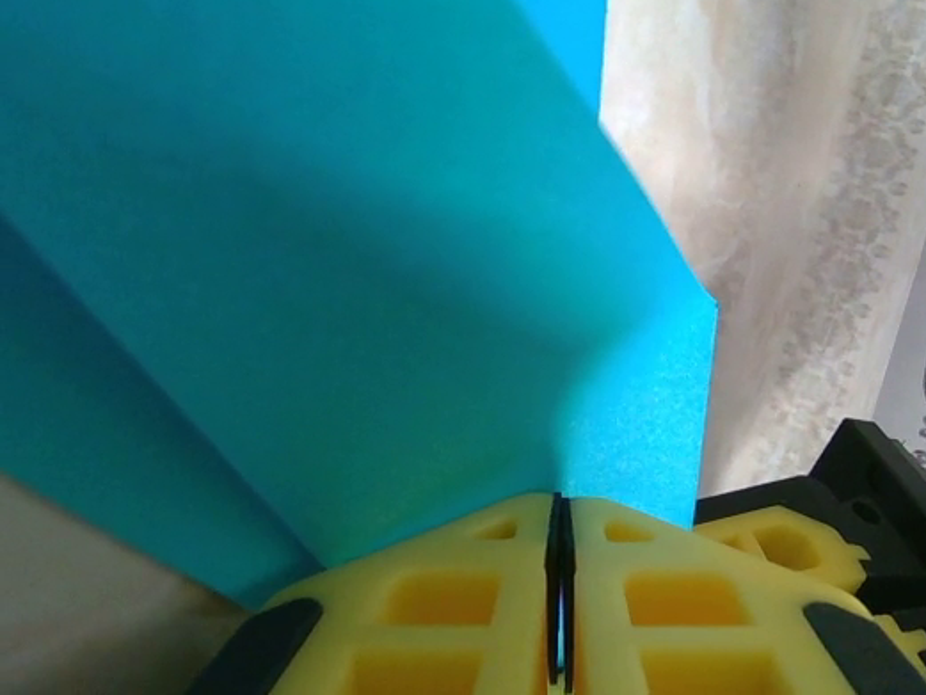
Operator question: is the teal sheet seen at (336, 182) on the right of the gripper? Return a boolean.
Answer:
false
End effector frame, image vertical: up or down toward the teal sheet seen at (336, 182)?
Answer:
up
